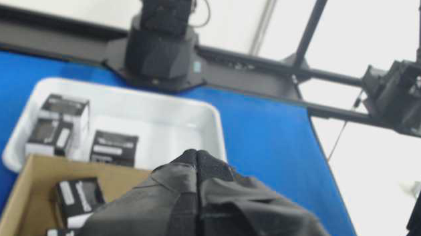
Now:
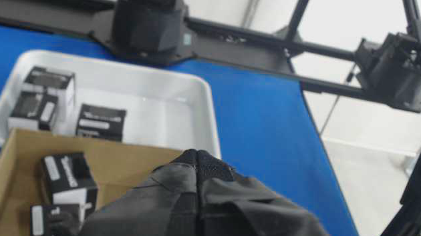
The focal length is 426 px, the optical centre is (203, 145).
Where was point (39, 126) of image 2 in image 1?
[55, 152]
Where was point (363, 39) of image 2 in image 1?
[370, 66]
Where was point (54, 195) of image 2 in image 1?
[68, 219]
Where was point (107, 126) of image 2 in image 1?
[119, 152]
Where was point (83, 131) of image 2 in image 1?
[96, 156]
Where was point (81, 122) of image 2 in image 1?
[95, 148]
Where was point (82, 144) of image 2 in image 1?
[96, 169]
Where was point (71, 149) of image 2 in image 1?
[85, 174]
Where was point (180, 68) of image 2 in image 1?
[191, 94]
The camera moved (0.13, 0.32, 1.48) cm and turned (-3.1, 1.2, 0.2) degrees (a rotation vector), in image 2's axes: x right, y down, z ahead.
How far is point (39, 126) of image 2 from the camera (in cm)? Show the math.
Match in image 1: (55, 152)
Lens distortion: small
Corrected for the turn = (55, 152) rotated by (3.1, -1.2, -0.2) degrees = (45, 129)
Parallax in x = 45 − 39 = 6 px, too small to triangulate
Depth ≈ 49.0 cm
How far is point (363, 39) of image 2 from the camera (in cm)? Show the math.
Match in image 1: (370, 66)
Lens distortion: small
Corrected for the turn = (370, 66) rotated by (3.1, -1.2, -0.2) degrees = (361, 42)
Parallax in y = 42 − 39 = 3 px, too small to triangulate
Depth ≈ 94.6 cm
